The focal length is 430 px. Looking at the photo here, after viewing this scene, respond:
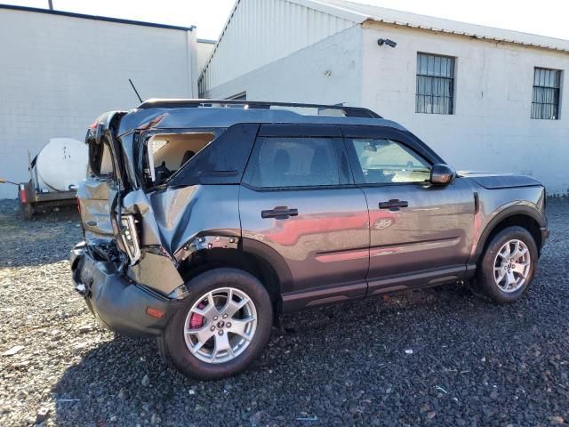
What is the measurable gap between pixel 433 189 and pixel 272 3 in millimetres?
10957

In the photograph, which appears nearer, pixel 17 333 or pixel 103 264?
pixel 103 264

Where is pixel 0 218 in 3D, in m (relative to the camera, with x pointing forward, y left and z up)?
(10.46, 6.83, -0.12)

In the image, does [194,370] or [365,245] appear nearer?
[194,370]

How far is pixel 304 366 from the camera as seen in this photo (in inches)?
128

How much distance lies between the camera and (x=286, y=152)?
11.1 ft

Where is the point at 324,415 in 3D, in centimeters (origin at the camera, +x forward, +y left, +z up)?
(270, -25, -125)

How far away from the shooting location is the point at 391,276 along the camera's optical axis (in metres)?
3.72

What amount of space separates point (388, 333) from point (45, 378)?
2.70 meters

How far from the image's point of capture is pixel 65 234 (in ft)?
26.7

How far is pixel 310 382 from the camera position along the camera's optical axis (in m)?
3.06

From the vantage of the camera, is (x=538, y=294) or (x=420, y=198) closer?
(x=420, y=198)

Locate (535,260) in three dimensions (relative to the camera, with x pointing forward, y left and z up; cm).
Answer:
(448, -259, -48)

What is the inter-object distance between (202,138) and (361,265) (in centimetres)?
161

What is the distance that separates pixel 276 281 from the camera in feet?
10.8

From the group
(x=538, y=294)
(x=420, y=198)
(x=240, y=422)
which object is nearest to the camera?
(x=240, y=422)

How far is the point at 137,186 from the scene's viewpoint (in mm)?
2969

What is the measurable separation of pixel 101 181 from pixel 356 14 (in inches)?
297

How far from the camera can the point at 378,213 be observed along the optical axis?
3.55 metres

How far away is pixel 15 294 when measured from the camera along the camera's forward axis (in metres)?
4.83

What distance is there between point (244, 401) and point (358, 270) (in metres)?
1.35

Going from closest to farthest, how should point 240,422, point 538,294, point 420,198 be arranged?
point 240,422 < point 420,198 < point 538,294

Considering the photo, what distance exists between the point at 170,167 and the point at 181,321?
1206 mm
